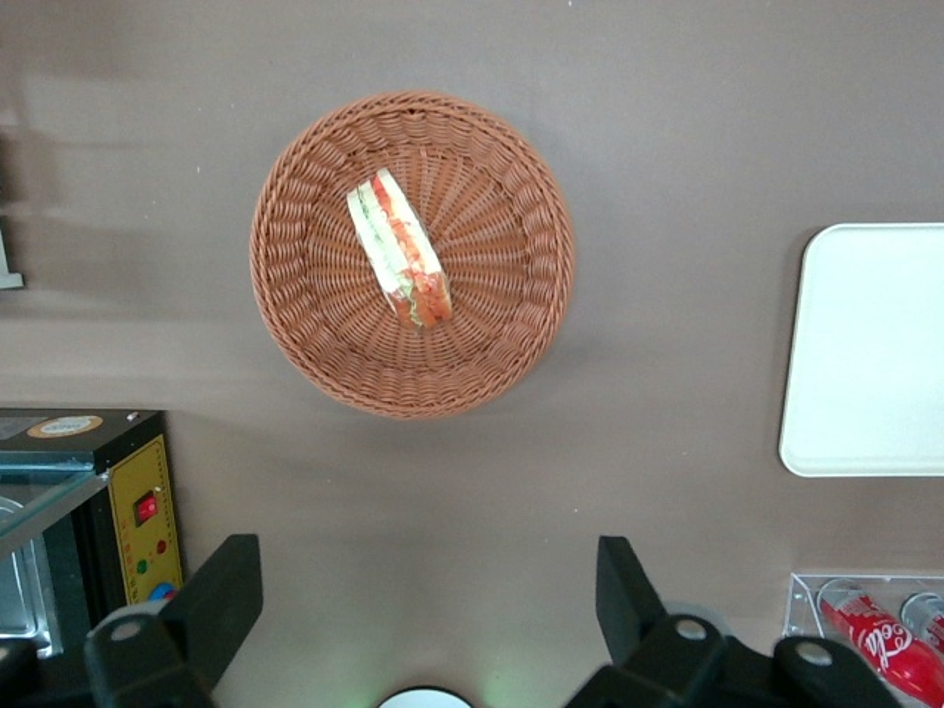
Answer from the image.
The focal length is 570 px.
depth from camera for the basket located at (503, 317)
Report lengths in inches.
Maybe 22.4in.
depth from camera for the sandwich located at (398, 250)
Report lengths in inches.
Maybe 18.3in.
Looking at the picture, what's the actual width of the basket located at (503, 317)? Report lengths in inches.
I'd estimate 11.5in.
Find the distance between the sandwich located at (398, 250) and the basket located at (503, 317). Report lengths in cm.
Close to 14.6cm.
